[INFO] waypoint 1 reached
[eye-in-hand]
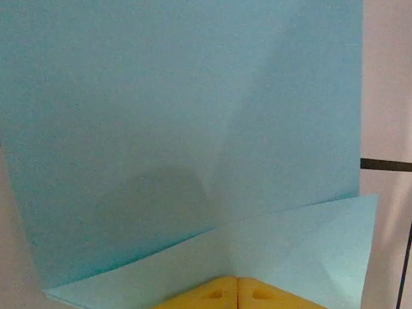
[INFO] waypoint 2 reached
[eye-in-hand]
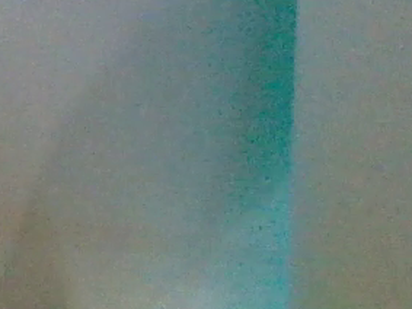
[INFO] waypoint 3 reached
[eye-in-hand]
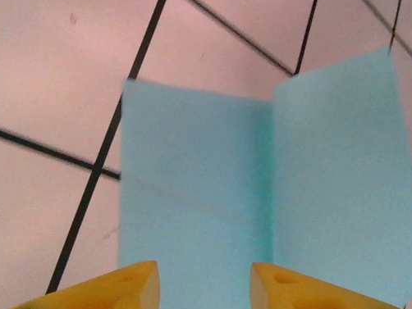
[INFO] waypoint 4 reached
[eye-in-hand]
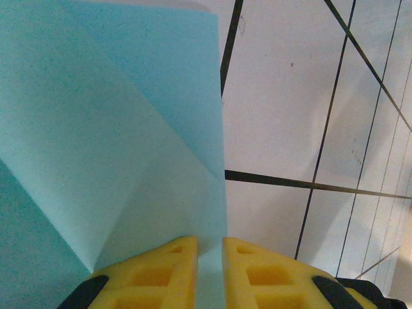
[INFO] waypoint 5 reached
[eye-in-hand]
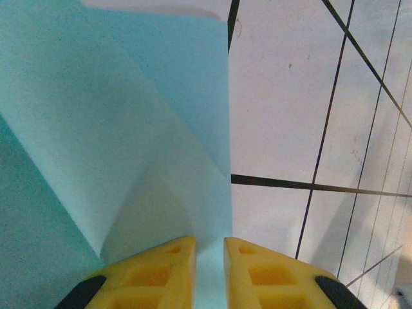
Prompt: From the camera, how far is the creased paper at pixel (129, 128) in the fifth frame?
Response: 70 millimeters

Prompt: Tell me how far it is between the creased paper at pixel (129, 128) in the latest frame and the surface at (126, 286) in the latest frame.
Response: 40 millimeters

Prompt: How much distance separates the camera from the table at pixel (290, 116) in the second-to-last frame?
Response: 129 millimeters

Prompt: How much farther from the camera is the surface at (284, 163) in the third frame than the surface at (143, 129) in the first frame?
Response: 113 millimeters

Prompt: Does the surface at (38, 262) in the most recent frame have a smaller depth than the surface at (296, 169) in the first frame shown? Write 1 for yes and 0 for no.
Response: 1

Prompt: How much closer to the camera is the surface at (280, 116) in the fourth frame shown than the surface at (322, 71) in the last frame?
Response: 23 millimeters

